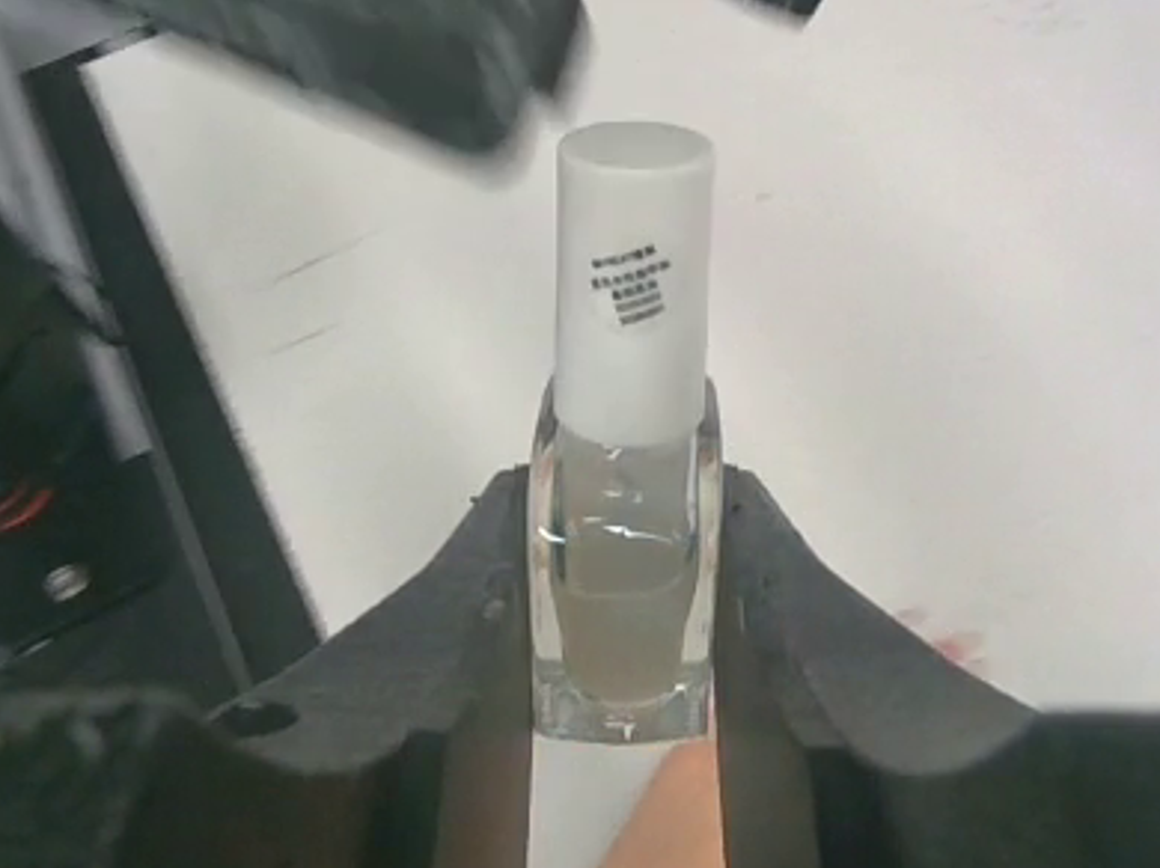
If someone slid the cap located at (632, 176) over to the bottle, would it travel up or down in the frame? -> Down
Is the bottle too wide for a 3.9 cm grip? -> No
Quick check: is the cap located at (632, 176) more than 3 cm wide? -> No
